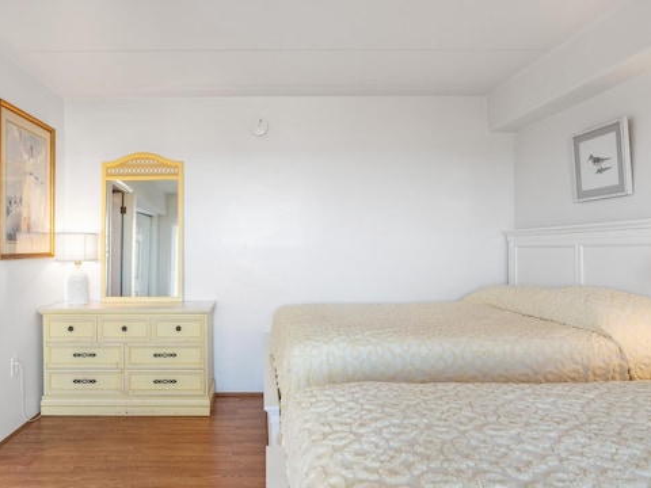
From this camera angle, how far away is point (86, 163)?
2.99 m

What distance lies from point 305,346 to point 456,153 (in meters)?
2.21

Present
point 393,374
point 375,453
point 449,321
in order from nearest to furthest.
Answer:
point 375,453, point 393,374, point 449,321

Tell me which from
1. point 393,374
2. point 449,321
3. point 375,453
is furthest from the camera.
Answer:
point 449,321

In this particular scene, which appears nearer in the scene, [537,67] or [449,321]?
[449,321]

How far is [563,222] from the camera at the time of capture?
267 cm

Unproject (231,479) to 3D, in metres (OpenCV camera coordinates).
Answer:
(-0.48, 1.19, 1.93)

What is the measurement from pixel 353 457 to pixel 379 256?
93.3 inches

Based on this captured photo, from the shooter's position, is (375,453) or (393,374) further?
(393,374)

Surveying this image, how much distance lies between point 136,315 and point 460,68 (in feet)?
9.18

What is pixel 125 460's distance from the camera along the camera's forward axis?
209 centimetres

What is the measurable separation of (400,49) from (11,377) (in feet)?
10.4

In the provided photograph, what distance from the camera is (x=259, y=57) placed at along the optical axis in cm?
242

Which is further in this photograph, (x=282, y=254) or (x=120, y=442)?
(x=282, y=254)

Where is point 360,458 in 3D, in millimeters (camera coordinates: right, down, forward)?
(71, 444, 790)

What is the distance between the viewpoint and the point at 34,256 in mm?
2566

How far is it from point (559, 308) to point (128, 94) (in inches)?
128

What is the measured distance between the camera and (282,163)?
3.06 m

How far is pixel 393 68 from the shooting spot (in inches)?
102

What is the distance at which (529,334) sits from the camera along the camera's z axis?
183cm

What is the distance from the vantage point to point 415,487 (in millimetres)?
694

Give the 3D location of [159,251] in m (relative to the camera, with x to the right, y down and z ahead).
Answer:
(-1.31, 0.06, 3.01)

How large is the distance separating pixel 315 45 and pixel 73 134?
2.07 m
